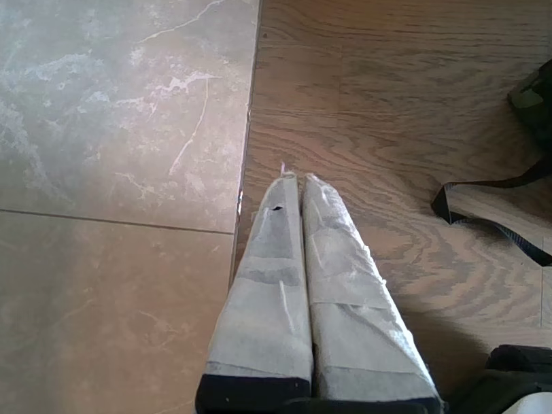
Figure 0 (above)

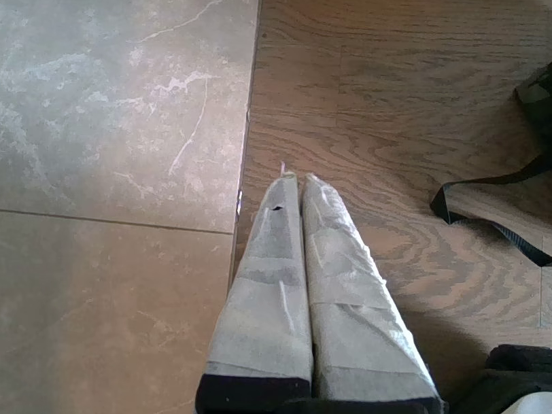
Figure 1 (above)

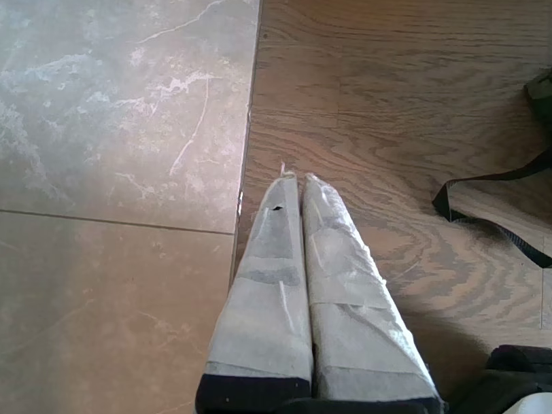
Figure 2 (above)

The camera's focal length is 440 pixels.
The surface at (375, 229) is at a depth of 62.9 centimeters.
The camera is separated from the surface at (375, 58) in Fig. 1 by 66.5 centimeters.
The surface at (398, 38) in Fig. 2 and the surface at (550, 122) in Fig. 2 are 24.4 centimeters apart.
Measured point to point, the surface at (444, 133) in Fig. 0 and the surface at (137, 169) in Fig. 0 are 45.3 centimeters apart.
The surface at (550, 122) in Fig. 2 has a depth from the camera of 60.8 centimeters.
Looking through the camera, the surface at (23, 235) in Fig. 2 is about 60.3 centimeters away.
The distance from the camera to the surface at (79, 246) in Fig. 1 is 60.3 centimeters.
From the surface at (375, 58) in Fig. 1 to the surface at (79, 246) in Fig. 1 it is 51.4 centimeters.
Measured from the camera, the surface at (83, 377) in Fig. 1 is 57.6 centimeters away.
